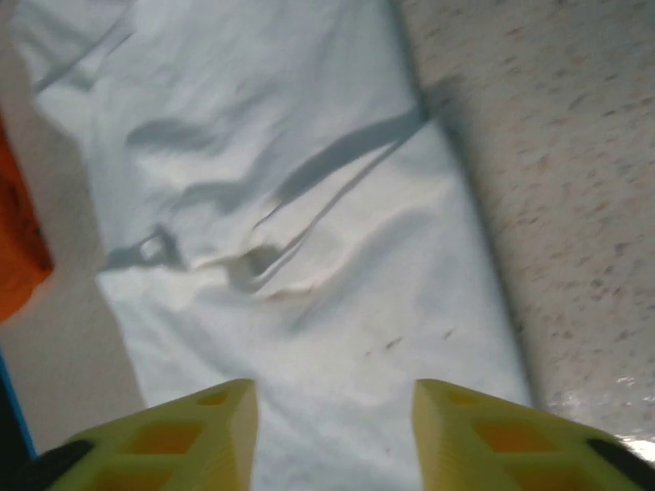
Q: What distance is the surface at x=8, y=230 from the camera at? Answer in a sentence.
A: The picture puts the surface at x=8, y=230 at a depth of 41.3 cm.
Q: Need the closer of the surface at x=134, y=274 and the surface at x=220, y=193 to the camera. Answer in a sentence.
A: The nearer to the camera, of the surface at x=134, y=274 and the surface at x=220, y=193, is the surface at x=220, y=193.
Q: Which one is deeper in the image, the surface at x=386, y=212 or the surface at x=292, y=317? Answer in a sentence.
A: Comparing how far the surface at x=292, y=317 and the surface at x=386, y=212 are from the camera, the farther is the surface at x=292, y=317.
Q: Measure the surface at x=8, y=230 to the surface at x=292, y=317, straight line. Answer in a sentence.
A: The estimated distance from the surface at x=292, y=317 to the surface at x=8, y=230 is 35.7 cm.
